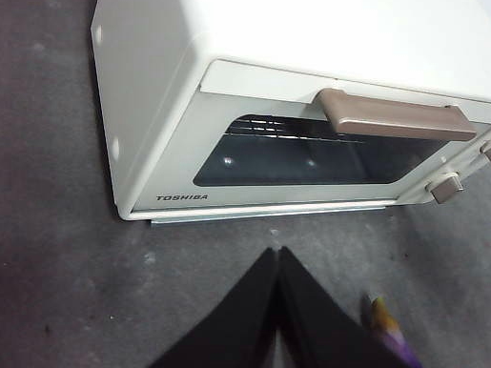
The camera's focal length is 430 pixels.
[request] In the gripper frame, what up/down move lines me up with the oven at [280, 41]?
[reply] You'd move 46 millimetres up.
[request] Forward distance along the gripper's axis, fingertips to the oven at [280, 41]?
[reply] 140 millimetres from the fingertips.
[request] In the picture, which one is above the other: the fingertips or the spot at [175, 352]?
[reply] The fingertips appear above the spot at [175, 352] in the picture.
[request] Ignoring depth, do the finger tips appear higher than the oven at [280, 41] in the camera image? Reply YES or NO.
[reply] NO.
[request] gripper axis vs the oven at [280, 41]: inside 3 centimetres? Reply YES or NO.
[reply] NO
